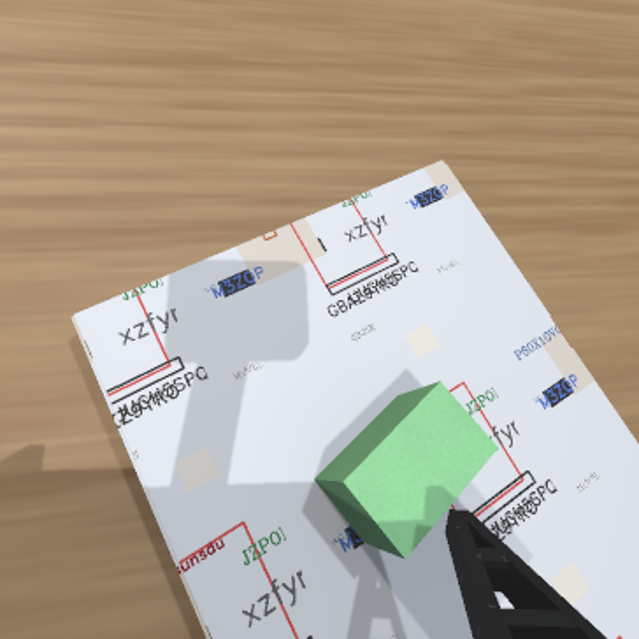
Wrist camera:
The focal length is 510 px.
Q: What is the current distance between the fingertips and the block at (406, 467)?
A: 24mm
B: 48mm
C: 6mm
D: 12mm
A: B
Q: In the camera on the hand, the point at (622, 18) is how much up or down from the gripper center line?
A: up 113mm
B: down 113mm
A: A
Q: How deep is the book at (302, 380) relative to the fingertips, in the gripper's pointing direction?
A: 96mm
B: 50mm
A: B
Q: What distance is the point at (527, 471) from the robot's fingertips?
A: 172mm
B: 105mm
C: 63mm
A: B
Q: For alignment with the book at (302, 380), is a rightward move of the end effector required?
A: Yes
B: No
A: A
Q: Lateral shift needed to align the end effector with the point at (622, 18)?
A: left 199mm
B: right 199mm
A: B
